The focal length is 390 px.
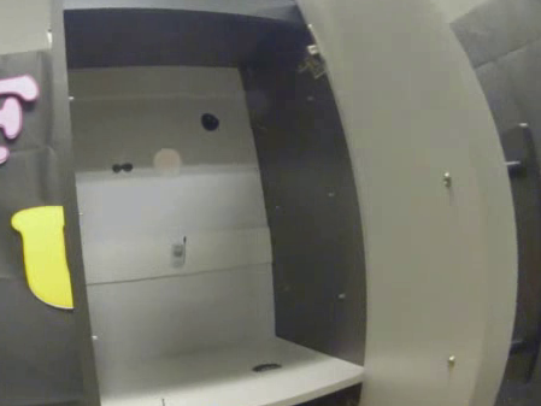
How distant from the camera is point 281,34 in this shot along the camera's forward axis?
0.64m

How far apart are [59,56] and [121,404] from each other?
0.51 meters

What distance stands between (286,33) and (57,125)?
1.511 ft

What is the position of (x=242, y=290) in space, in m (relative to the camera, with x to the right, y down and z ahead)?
(-0.048, 0.194, 0.745)

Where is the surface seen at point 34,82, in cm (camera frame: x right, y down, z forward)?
(-71.1, -46.1, 100.4)

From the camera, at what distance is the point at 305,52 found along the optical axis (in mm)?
612

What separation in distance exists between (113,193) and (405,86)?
1.734 ft

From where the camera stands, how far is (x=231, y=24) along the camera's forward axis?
0.57 m

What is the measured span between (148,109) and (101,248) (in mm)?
331

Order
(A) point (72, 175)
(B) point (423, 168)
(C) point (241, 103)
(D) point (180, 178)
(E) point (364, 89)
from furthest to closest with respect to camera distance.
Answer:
(C) point (241, 103) > (D) point (180, 178) > (E) point (364, 89) > (B) point (423, 168) > (A) point (72, 175)

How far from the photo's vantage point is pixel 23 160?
0.92 m

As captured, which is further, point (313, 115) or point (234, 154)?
point (234, 154)

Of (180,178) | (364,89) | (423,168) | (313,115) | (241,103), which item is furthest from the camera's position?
(241,103)

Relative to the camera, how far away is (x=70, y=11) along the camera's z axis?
40.2 centimetres

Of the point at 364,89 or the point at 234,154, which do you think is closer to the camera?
the point at 364,89

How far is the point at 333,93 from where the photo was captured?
0.58 m

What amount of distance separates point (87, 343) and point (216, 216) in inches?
17.58

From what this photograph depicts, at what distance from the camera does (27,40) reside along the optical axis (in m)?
2.40

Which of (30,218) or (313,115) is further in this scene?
(30,218)

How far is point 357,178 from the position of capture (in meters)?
0.56

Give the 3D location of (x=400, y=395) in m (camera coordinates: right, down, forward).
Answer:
(0.210, 0.277, 0.452)

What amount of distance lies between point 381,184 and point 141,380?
48.3 cm

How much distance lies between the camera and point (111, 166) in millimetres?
663
